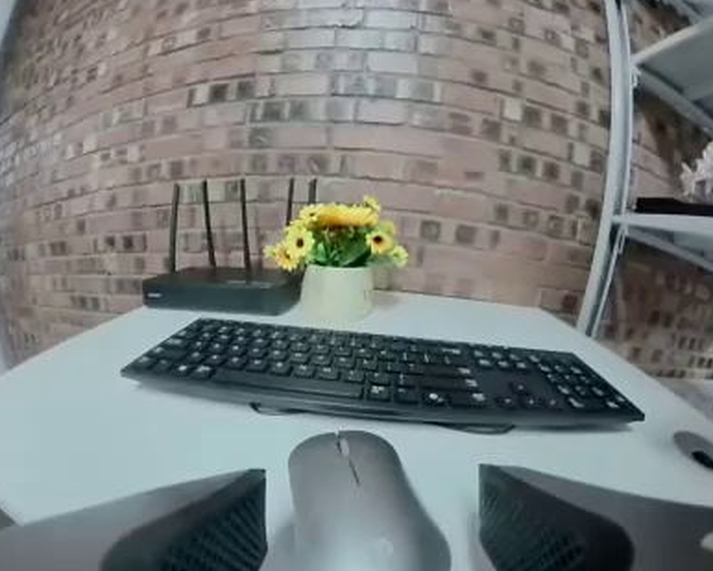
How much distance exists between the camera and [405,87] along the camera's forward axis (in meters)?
0.557

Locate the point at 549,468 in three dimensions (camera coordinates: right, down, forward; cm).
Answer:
(12.7, 11.6, 13.3)

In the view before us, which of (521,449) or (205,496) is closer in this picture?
(205,496)

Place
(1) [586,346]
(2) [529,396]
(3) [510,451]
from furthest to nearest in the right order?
1. (1) [586,346]
2. (2) [529,396]
3. (3) [510,451]

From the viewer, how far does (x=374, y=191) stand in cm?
60.2

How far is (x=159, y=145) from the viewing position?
624mm

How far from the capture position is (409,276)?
2.062 feet

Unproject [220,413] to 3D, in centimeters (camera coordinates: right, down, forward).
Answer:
(-10.2, 9.1, 18.2)

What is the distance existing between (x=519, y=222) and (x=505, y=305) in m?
0.196

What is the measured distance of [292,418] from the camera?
0.601 ft

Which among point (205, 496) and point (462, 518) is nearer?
point (205, 496)

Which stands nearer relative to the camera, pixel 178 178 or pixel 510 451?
pixel 510 451

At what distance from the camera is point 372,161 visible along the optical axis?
1.942 ft

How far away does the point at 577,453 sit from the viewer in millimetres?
143

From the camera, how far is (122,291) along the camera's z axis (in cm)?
70.9

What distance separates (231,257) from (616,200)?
0.908 m

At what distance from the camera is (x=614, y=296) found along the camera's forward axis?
578 millimetres

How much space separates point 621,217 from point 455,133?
40.8cm

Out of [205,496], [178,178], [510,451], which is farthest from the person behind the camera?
[178,178]

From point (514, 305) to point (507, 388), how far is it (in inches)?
19.33

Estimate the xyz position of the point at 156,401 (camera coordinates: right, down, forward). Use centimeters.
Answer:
(-16.2, 8.6, 18.5)

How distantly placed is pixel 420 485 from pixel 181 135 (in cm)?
83.6

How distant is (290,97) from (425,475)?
2.372ft
